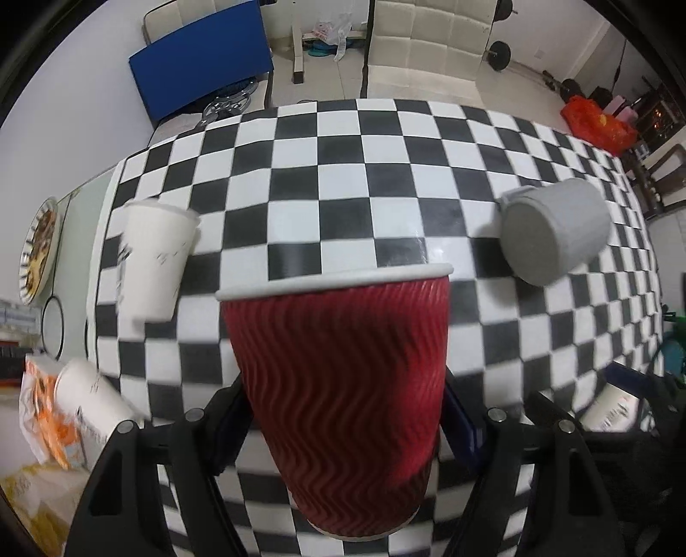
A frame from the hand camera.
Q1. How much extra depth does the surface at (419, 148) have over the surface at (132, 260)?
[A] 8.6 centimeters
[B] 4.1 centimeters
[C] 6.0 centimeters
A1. [A]

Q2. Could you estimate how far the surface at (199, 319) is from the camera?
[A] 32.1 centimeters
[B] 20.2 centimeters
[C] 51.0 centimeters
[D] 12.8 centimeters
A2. [B]

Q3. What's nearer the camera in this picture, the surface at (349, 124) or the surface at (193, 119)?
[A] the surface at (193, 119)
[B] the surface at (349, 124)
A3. [B]

